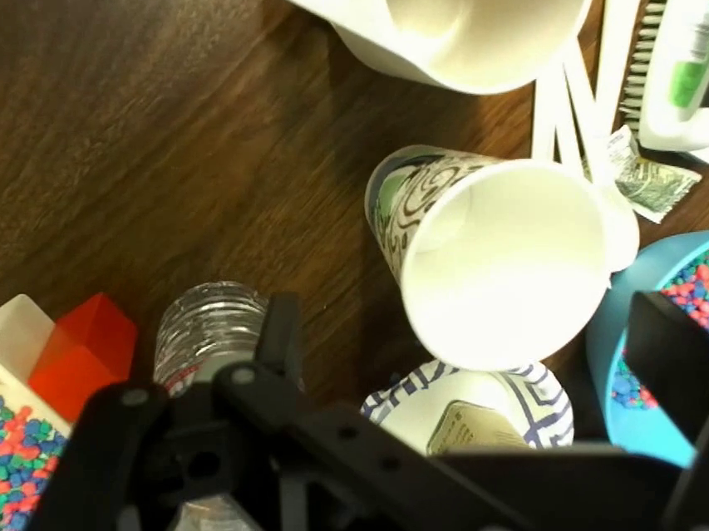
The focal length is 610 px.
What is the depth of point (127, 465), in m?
0.090
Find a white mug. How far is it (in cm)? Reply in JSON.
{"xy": [454, 8], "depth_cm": 30.8}
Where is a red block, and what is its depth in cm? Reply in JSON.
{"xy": [85, 359], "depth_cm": 26.3}
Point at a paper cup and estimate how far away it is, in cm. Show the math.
Position in the image: (528, 292)
Opposite edges: (470, 368), (497, 159)
Size in pixels = sqrt((497 - 470)^2 + (368 - 159)^2) = 211 px
Physical size: about 8.4 cm
Depth = focal length * physical size / size in pixels = 610 * 8.4 / 211 = 24.3 cm
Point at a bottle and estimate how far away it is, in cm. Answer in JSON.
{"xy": [214, 317], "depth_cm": 28.2}
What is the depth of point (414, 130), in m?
0.331
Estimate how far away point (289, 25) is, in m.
0.298
